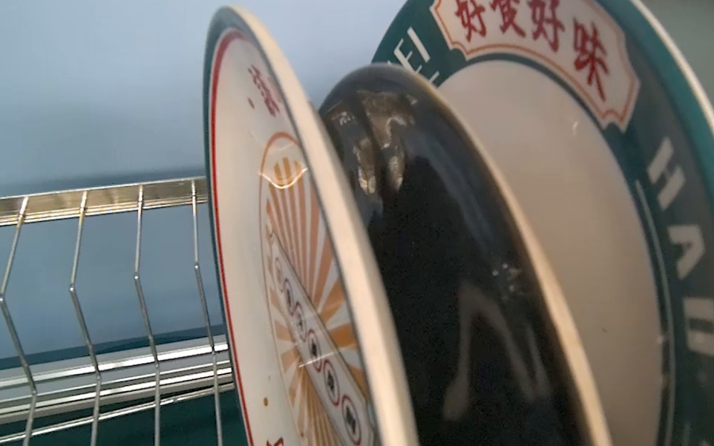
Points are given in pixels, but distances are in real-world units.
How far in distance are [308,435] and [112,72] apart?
0.278 meters

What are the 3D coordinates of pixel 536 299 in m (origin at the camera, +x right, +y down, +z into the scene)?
(0.025, 0.010, 0.066)

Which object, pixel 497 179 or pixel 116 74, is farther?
pixel 116 74

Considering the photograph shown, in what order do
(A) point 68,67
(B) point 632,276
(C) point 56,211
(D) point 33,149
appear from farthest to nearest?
(D) point 33,149
(A) point 68,67
(C) point 56,211
(B) point 632,276

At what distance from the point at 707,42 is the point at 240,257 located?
0.162 metres

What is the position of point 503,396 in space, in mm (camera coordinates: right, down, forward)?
(21, 23, 70)

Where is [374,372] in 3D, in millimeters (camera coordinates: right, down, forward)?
(3, 19, 67)

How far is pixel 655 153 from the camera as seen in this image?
0.081m

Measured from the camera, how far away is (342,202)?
0.072 metres

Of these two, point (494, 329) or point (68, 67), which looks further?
point (68, 67)

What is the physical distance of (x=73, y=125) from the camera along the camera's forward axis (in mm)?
360

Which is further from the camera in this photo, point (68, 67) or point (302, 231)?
point (68, 67)

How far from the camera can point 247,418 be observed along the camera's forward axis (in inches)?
8.03

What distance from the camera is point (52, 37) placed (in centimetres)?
32.4

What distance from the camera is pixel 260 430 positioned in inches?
7.63

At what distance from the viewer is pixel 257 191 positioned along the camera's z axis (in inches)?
6.63

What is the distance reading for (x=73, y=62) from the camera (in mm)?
336

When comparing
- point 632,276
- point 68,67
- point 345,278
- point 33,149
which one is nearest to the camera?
point 345,278

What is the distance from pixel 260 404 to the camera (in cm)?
19.3

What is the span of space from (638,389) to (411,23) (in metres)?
0.121

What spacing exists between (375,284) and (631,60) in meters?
0.058

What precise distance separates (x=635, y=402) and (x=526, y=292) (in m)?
0.044

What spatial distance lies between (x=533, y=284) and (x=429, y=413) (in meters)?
0.030
